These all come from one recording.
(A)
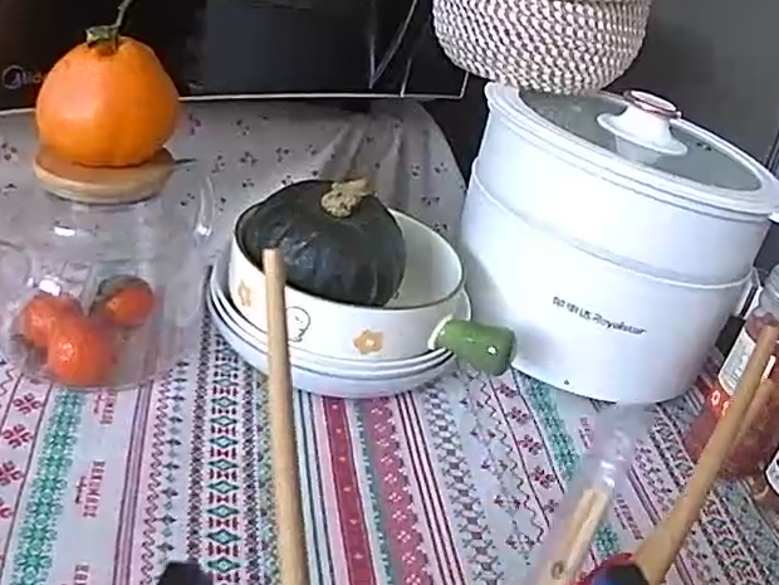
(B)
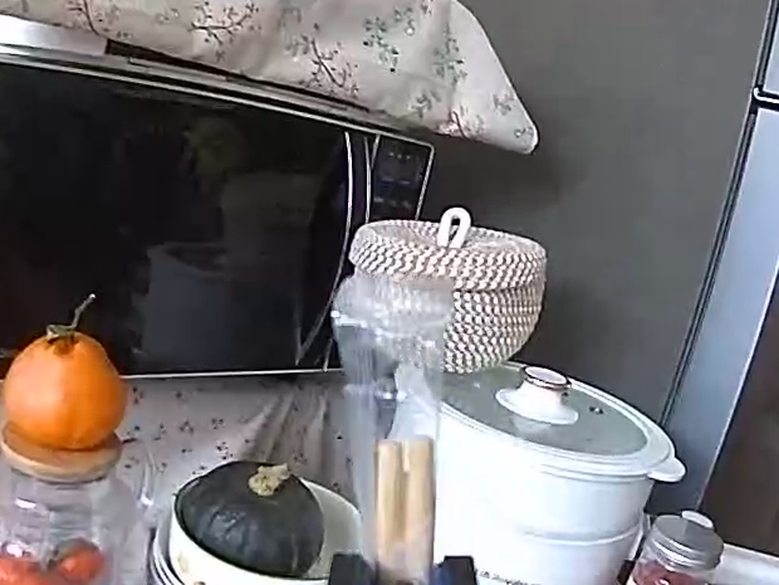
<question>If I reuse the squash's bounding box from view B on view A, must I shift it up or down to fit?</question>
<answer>Up</answer>
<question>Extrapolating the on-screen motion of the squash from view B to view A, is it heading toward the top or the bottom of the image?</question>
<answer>The top</answer>
